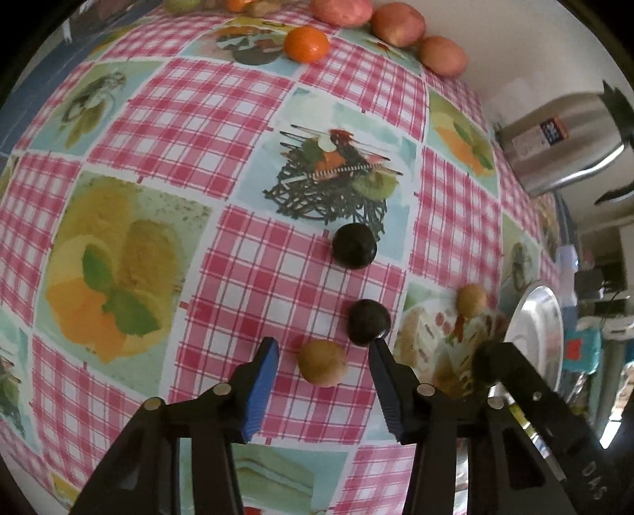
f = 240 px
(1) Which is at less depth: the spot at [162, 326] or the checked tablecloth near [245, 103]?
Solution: That's the spot at [162, 326].
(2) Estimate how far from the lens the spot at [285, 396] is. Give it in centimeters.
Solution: 12.6 cm from the camera.
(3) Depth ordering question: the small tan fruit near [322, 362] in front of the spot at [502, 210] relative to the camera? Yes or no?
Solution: yes
